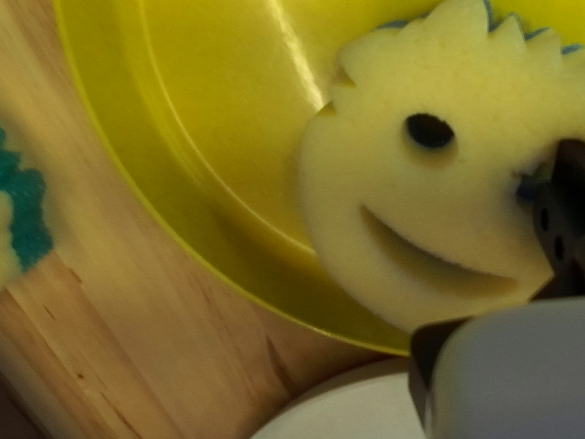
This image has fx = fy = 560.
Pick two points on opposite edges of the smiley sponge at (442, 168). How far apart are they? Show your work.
True size: about 9.9 cm
Endpoints: (360, 301), (526, 33)
Apparent size = sqrt((526 - 360)^2 + (301 - 33)^2) = 315 px
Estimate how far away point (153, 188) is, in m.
0.196
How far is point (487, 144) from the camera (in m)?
0.157
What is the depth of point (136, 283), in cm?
24.5
